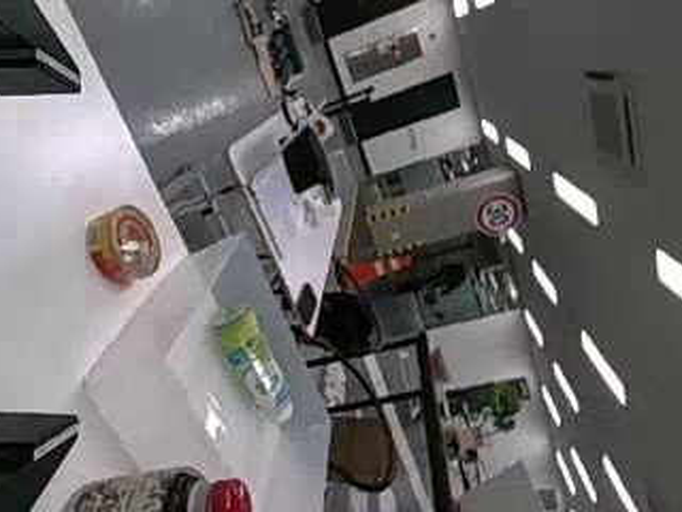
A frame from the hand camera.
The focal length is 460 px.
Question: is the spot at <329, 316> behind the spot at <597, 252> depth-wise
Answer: nope

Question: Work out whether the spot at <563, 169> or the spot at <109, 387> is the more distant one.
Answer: the spot at <563, 169>

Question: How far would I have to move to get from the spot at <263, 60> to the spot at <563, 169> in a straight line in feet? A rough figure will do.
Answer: 11 feet

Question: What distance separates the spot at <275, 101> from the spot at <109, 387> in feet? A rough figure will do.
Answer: 16 feet

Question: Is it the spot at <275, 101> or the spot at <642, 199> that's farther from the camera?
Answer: the spot at <275, 101>

